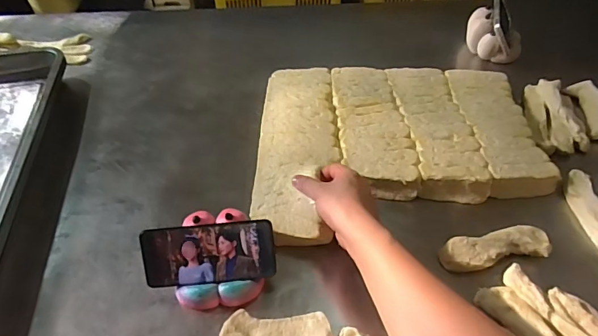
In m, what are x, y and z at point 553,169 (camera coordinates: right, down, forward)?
(0.385, 0.003, 0.648)

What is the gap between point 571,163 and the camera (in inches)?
28.55

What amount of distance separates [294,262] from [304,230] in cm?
5.4

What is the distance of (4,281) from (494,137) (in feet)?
2.499

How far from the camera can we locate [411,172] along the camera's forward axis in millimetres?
643

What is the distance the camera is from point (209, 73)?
90.6 centimetres

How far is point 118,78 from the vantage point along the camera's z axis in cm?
89.1

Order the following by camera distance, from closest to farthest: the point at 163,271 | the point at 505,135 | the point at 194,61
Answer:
the point at 163,271
the point at 505,135
the point at 194,61

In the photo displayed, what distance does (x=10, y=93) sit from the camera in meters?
0.857

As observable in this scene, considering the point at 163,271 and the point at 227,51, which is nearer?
the point at 163,271

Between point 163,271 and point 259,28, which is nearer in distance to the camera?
point 163,271

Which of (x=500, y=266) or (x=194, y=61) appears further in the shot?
(x=194, y=61)

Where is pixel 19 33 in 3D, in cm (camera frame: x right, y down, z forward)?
(-66.3, -31.9, 101.6)

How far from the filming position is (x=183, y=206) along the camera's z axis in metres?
0.657

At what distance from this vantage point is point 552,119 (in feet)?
2.513

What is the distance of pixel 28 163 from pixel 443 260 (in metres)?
0.636

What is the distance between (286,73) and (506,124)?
1.288ft

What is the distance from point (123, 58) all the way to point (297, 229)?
63.0cm

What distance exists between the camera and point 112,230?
0.634 m

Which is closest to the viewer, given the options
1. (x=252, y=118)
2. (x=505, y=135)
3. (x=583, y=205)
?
(x=583, y=205)

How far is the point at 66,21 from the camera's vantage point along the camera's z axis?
41.89 inches

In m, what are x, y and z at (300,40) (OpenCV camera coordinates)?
(0.005, -0.299, 1.003)

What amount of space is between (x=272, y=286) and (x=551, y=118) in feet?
1.905
